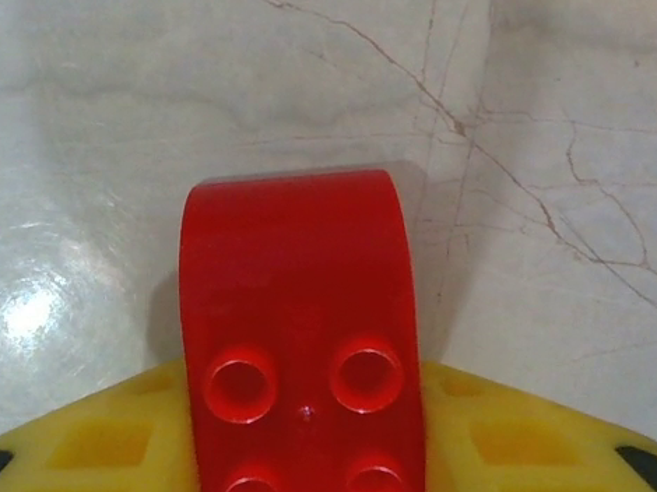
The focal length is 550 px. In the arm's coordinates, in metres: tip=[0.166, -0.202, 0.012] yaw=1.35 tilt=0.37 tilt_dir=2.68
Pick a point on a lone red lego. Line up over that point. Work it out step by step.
Lone red lego: pixel (301, 322)
Where the gripper would land: (311, 391)
Offset right in the picture ≈ -0.004 m
Offset up in the picture ≈ 0.021 m
Picture right, in the arm's axes = (cos(yaw), sin(yaw)) = (cos(1.35), sin(1.35)) = (0.219, 0.976)
Picture up, in the arm's axes = (-sin(yaw), cos(yaw)) = (-0.976, 0.219)
Move = offset right · picture right + offset up · picture up = -0.004 · (0.219, 0.976) + 0.021 · (-0.976, 0.219) = (-0.021, 0.001) m
Goal = tip + move = (0.166, -0.202) + (-0.021, 0.001) = (0.145, -0.201) m
Distance to move = √((-0.021)² + 0.001²) = 0.021 m
Already lined up (within 0.02 m)? 0.021 ≥ 0.02, so no
